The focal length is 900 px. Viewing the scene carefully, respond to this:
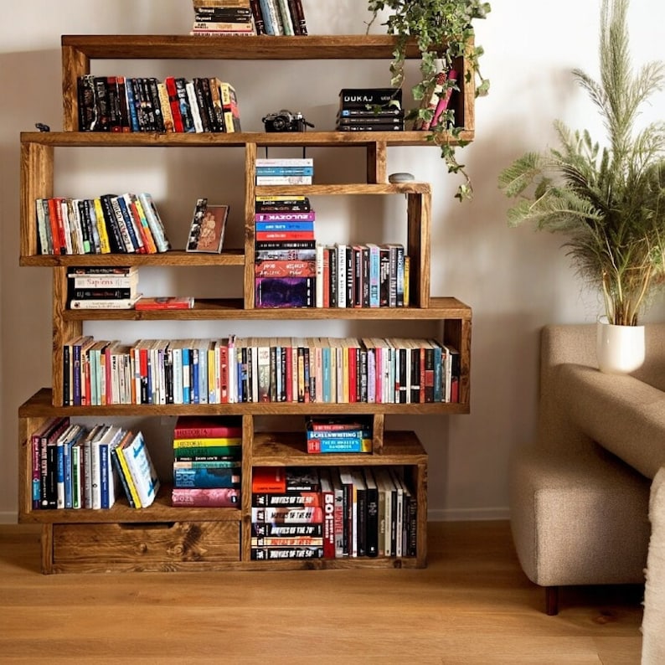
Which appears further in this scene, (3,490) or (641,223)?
(3,490)

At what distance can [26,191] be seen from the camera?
9.26 ft

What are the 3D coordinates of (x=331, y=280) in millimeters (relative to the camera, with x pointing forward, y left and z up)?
(2906, 4, 167)

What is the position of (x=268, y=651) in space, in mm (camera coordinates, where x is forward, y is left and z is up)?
(2391, 171, -850)

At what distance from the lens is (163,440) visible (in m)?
3.29

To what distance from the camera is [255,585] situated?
282 centimetres

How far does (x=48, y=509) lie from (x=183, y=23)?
1704mm

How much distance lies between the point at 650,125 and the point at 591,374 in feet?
3.07

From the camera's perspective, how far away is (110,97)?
2.84 m

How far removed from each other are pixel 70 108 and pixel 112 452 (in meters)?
1.11

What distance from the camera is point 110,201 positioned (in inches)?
113

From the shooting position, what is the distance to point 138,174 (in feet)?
10.4

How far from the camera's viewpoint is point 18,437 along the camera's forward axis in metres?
2.92

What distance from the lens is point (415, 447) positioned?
3.01 metres

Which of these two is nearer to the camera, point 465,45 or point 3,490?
point 465,45

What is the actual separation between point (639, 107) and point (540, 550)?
167cm

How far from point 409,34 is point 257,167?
2.06 ft

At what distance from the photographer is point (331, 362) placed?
2.93 m

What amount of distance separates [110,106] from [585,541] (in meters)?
1.95

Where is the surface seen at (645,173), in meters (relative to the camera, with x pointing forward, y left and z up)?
(2.79, -0.98, 0.50)
